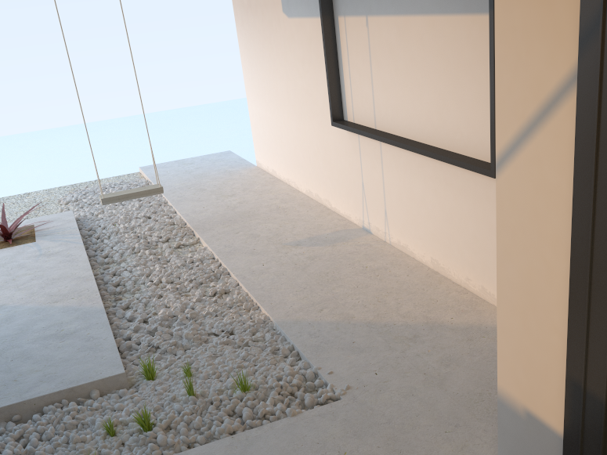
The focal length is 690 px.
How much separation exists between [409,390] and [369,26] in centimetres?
236

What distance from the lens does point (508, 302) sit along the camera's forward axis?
2.08 meters

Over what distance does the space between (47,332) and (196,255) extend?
141 cm

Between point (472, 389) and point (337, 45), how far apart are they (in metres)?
2.75

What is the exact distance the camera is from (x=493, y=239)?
11.6 ft

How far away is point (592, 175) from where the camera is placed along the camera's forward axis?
1566mm

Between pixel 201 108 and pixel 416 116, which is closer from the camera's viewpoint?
pixel 416 116

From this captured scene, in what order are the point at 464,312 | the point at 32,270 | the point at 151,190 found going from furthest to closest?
the point at 151,190 > the point at 32,270 > the point at 464,312

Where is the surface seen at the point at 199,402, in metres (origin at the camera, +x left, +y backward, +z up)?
(0.47, -3.06, -0.78)

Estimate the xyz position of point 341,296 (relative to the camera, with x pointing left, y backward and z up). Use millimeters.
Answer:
(-224, -4017, -403)

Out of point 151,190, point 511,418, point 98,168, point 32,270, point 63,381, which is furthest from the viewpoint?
point 98,168

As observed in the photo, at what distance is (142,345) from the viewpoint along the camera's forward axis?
12.1 ft

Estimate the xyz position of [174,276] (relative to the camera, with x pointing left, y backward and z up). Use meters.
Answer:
(0.88, -4.74, -0.33)

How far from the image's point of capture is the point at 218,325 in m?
3.90

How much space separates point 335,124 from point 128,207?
2.52 m

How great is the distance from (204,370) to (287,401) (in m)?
0.59

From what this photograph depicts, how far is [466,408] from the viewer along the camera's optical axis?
2788 millimetres

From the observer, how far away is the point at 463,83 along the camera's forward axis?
3495 mm

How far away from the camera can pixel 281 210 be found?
19.1ft

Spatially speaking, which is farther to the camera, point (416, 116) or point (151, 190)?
point (151, 190)

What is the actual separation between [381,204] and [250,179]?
2.46 meters

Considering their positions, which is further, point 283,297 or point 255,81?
point 255,81

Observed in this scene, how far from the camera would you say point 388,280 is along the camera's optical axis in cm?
415
